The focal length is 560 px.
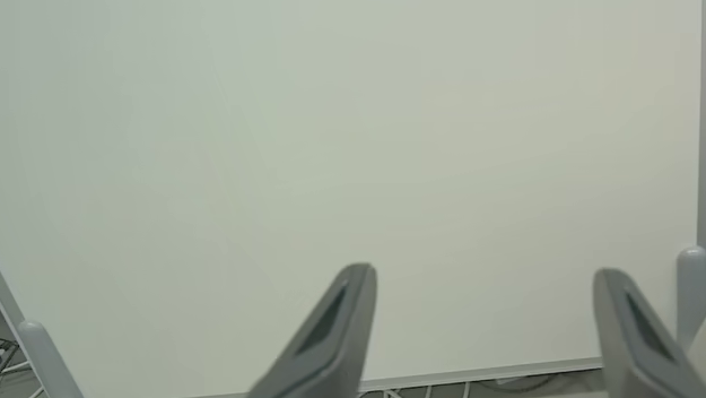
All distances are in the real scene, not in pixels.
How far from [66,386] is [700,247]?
3.194 ft

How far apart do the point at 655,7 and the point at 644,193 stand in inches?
8.65

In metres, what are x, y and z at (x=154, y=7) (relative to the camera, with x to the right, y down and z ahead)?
(-0.218, -0.214, 0.715)

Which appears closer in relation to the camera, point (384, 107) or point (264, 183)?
point (384, 107)

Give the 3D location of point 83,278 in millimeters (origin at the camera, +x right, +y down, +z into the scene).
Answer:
(-374, 116, 880)

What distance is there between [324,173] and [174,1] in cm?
24.9

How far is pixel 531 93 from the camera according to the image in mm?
638

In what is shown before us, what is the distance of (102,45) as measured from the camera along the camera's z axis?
0.75 meters

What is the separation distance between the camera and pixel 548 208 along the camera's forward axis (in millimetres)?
679

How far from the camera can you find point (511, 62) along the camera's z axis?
633mm

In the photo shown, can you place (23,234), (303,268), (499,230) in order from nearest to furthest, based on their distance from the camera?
(499,230), (303,268), (23,234)

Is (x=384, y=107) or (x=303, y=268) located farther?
(x=303, y=268)

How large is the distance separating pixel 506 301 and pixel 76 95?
59.9 cm

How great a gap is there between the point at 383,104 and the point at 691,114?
1.215ft

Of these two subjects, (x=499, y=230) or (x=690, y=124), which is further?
(x=499, y=230)

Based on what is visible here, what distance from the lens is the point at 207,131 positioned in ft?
2.47

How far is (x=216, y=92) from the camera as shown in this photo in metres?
0.73

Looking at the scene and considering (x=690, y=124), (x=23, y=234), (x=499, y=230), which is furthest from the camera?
(x=23, y=234)

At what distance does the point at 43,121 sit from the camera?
2.633 feet

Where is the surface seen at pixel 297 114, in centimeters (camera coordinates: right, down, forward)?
(-6.3, -10.0, 71.8)

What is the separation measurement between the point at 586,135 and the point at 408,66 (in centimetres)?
22.8

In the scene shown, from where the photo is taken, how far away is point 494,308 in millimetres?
745

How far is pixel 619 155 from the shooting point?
634 millimetres
